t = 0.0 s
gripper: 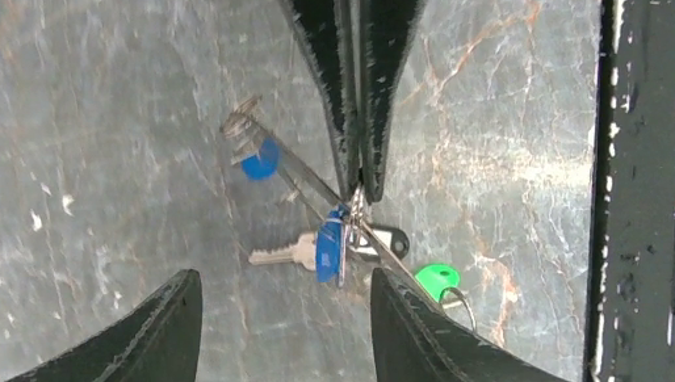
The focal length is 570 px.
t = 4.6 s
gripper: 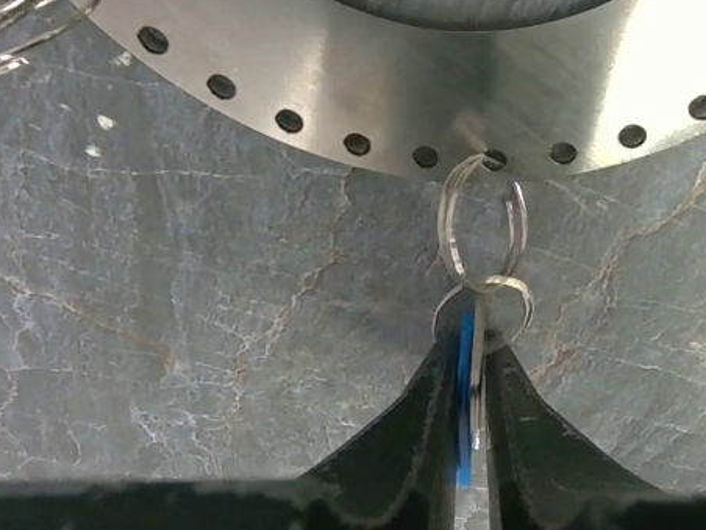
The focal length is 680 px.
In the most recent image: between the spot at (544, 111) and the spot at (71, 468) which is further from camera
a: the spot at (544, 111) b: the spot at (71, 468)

b: the spot at (71, 468)

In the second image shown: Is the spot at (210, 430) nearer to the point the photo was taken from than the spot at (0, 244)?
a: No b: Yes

a: No

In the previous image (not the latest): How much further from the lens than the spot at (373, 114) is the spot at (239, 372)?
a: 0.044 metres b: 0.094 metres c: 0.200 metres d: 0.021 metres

c: 0.200 metres

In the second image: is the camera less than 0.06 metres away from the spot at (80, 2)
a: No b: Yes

a: No

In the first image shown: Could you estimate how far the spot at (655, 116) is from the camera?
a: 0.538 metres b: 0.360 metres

b: 0.360 metres

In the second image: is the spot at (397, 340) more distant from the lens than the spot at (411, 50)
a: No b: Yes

b: Yes

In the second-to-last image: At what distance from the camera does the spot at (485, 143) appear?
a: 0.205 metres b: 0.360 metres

b: 0.360 metres

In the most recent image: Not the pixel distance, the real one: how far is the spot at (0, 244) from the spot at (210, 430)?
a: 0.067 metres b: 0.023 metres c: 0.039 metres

a: 0.067 metres

